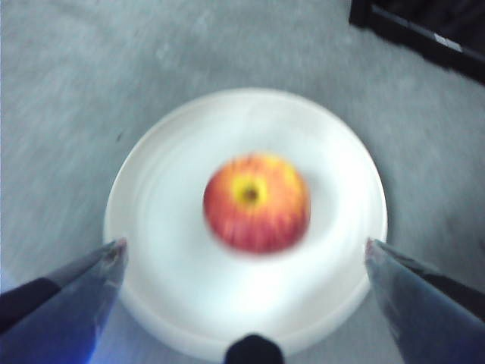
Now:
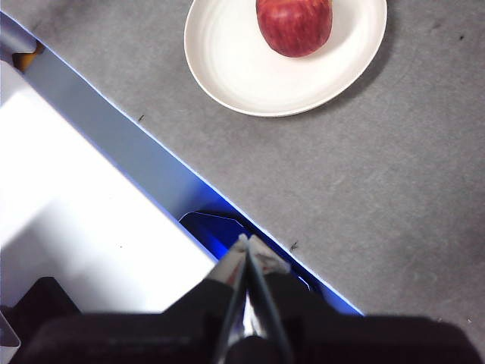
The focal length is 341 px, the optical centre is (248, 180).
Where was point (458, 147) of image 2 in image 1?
out of view
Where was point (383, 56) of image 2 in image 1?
hidden
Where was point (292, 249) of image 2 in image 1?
out of view
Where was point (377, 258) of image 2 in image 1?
out of view
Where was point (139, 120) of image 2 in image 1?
hidden
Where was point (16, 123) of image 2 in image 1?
out of view
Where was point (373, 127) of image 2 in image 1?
out of view
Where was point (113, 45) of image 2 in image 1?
[14, 195]
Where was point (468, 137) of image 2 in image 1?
out of view
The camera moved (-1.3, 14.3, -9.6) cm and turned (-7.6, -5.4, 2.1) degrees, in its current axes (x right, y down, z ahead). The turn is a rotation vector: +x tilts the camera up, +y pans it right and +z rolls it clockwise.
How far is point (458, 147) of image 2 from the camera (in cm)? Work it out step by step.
Same point in image 1: out of view, so can't triangulate
Estimated depth ≈ 29.6 cm
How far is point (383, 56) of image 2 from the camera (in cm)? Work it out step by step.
Same point in image 1: hidden, so can't triangulate
Estimated depth ≈ 33.2 cm
